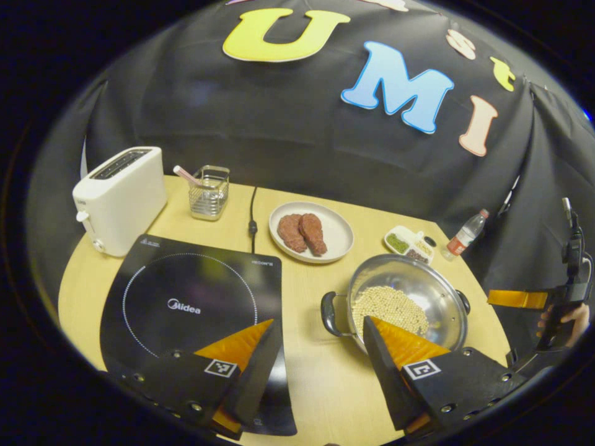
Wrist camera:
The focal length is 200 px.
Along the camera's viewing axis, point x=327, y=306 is 10.0 in out.
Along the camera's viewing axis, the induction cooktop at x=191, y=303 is 9.2 in out.
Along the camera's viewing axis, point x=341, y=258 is 17.7 in out.
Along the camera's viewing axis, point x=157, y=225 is 15.6 in out.
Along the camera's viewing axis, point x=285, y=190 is 26.1 in out.
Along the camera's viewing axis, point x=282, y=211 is 20.5 in out.
